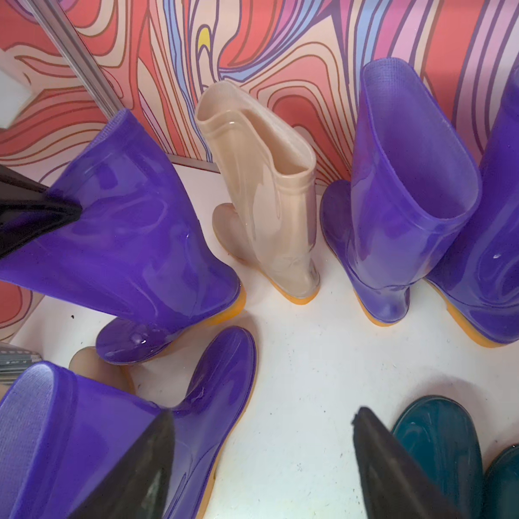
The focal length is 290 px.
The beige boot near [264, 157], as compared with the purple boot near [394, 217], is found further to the left in the image.
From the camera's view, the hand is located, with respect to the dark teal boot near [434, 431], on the left.
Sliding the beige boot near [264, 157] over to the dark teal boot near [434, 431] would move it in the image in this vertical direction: down.
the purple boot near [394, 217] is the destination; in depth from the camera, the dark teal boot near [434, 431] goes closer
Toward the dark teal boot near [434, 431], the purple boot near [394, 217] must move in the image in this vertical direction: down.
